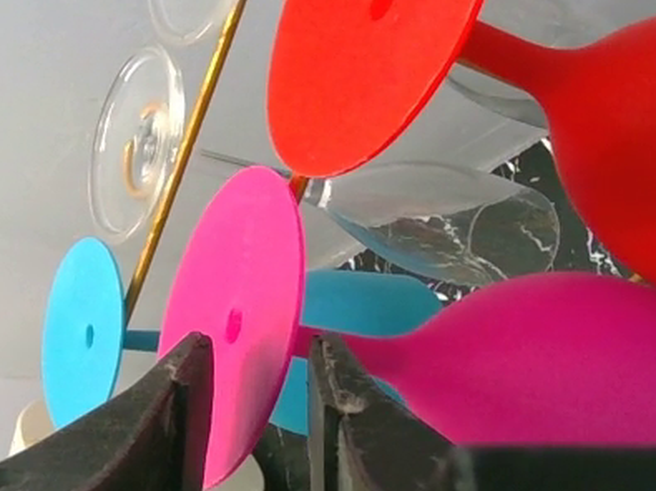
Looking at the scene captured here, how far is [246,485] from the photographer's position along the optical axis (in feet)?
2.240

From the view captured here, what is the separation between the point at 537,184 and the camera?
0.529 metres

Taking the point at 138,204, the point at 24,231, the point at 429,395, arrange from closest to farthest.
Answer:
1. the point at 429,395
2. the point at 138,204
3. the point at 24,231

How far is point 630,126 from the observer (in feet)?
0.557

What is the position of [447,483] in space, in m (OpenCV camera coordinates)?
(0.007, 0.013, 0.040)

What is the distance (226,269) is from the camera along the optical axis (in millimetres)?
167

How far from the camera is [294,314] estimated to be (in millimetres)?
137

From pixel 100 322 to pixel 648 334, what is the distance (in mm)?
179

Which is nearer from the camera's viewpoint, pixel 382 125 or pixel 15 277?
pixel 382 125

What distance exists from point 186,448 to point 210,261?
0.227 feet

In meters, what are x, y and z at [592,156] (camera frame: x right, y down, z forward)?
(0.063, -0.021, 0.177)

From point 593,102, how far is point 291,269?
8.3 centimetres

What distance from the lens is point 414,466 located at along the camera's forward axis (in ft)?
0.258

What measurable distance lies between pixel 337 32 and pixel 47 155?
41.4 centimetres

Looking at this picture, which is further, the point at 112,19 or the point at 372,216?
the point at 112,19

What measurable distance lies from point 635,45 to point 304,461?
0.587 meters

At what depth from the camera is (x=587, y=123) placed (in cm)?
17.2

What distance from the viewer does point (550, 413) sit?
180 mm

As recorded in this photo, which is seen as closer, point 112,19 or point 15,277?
point 112,19

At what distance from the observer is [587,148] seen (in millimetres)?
176

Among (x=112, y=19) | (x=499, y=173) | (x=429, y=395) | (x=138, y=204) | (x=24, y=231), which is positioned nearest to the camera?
(x=429, y=395)

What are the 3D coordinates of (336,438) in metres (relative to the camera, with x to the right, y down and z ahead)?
(0.001, 0.025, 0.091)
